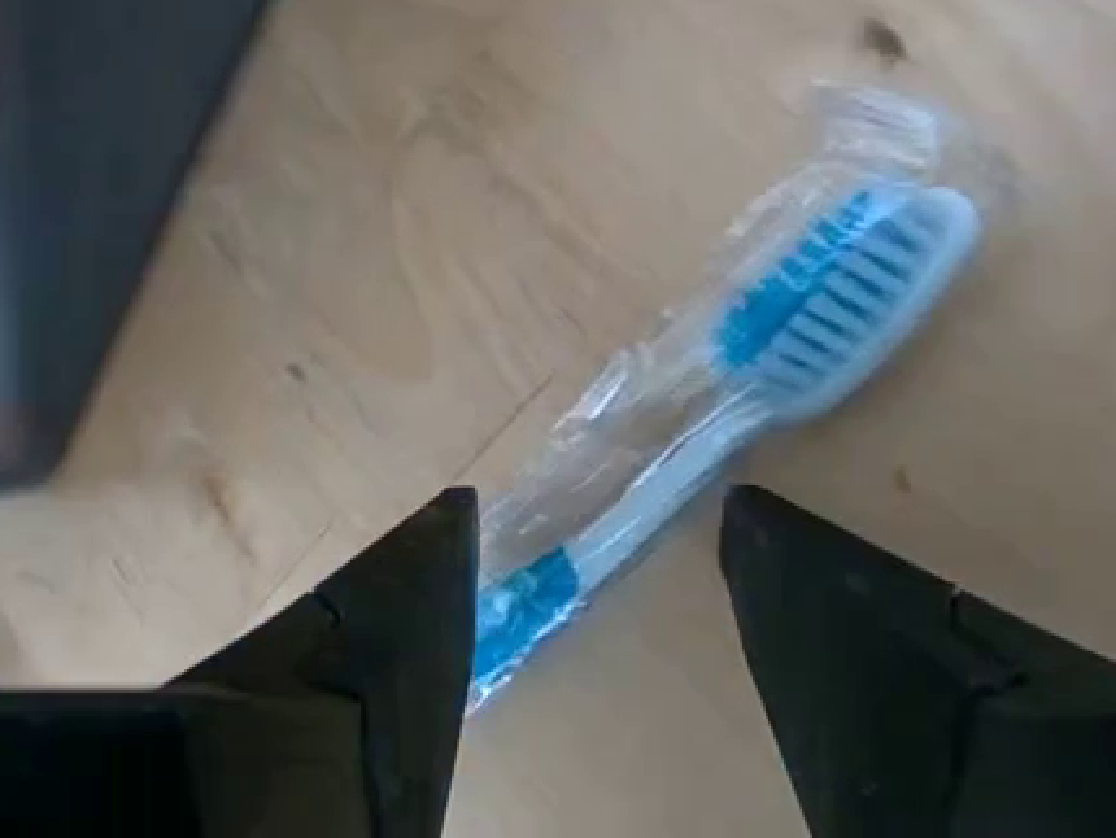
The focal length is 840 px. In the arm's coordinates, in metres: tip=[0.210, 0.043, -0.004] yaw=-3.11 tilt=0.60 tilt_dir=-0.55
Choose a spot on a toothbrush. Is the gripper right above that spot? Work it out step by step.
Toothbrush: pixel (813, 328)
Going straight down, the gripper lands at: (600, 518)
Gap right in the picture ≈ 0.027 m
Gap up in the picture ≈ 0.024 m
Picture right, in the arm's axes = (cos(yaw), sin(yaw)) = (cos(-3.11), sin(-3.11)) = (-1.000, -0.032)
Picture up, in the arm's axes = (-sin(yaw), cos(yaw)) = (0.032, -1.000)
Move = gap right × picture right + gap up × picture up = 0.027 × (-1.000, -0.032) + 0.024 × (0.032, -1.000) = (-0.026, -0.025) m
New position = tip + move = (0.210, 0.043) + (-0.026, -0.025) = (0.184, 0.018) m
Distance to move = √((-0.026)² + (-0.025)²) = 0.036 m
Lined up (within 0.02 m)? 0.036 ≥ 0.02, so no
